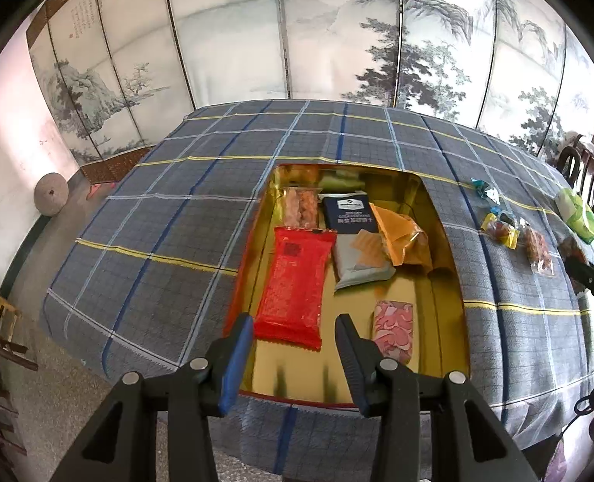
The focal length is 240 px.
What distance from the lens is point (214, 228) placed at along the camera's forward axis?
27.7 centimetres

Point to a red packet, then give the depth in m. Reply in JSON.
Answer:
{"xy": [296, 286], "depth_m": 0.199}

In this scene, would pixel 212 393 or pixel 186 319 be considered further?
pixel 186 319

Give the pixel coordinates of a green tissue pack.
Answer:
(577, 213)

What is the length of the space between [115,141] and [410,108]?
1819mm

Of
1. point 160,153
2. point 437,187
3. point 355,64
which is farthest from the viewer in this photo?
point 355,64

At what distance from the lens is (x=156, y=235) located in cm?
27.7

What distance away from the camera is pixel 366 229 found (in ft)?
0.78

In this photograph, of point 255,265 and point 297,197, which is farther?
point 297,197

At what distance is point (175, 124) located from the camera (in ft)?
3.66

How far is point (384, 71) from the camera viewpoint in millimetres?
773

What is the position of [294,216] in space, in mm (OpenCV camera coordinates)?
(-3, -26, 252)

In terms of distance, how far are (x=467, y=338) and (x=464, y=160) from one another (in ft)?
1.30

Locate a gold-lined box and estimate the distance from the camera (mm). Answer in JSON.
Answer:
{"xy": [448, 259], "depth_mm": 177}

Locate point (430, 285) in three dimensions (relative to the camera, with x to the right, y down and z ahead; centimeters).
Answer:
(13.4, 4.2, 20.6)

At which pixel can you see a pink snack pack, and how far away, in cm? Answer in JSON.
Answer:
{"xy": [394, 331], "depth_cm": 16.2}

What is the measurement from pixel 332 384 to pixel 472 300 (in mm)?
169

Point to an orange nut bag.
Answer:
(539,250)

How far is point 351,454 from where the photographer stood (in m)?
0.12

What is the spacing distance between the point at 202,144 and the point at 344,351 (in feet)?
1.57

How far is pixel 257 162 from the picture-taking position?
0.36 m

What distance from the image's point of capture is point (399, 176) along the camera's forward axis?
253mm
